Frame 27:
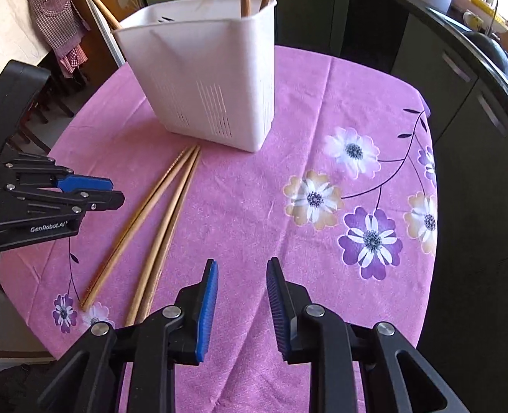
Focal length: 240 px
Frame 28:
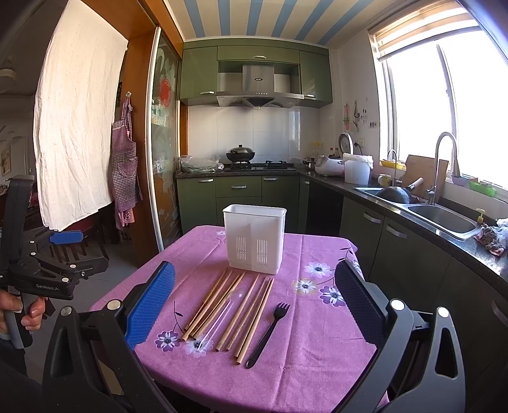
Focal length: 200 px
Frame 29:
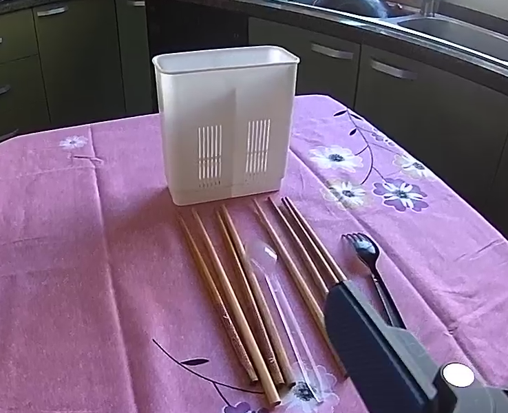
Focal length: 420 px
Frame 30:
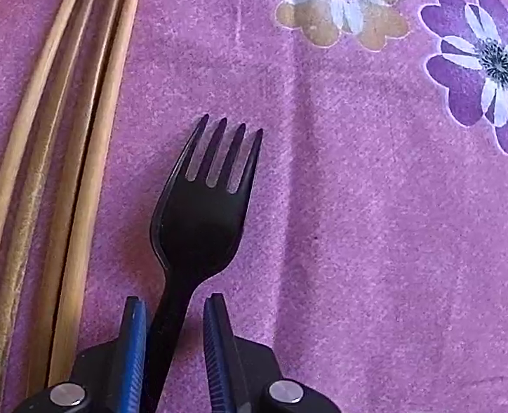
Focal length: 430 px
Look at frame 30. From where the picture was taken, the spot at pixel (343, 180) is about 14.2 cm away.
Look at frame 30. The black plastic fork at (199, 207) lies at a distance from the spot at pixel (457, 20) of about 13.3 cm.
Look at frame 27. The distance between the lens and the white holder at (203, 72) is 17.1 cm.
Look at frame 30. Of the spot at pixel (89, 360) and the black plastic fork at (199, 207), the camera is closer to the spot at pixel (89, 360).
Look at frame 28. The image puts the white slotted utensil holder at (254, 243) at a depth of 46.0 cm.
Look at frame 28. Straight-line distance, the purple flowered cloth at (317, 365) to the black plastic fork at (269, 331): 11.1 cm.
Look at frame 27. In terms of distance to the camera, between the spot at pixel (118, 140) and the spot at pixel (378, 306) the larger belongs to the spot at pixel (118, 140).
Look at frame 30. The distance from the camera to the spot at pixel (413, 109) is 14.8 cm.
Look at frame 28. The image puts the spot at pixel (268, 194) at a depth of 203.8 cm.
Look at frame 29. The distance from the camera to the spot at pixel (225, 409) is 28.2 cm.
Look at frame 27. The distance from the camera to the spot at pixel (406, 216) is 22.2 cm.
